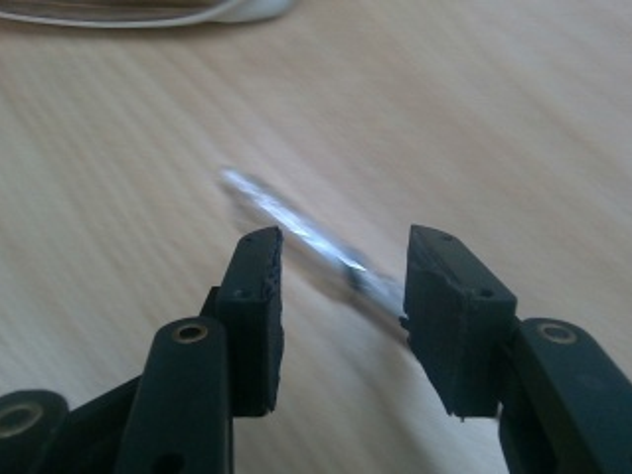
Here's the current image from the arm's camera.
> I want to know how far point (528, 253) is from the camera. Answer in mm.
140 millimeters.
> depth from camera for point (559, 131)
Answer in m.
0.160 meters.
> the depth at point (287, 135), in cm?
16.4 centimeters.
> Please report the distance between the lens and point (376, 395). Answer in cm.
12.4 centimeters.
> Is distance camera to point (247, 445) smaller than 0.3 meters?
Yes.
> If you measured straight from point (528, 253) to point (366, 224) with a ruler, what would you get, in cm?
5.3 centimeters.
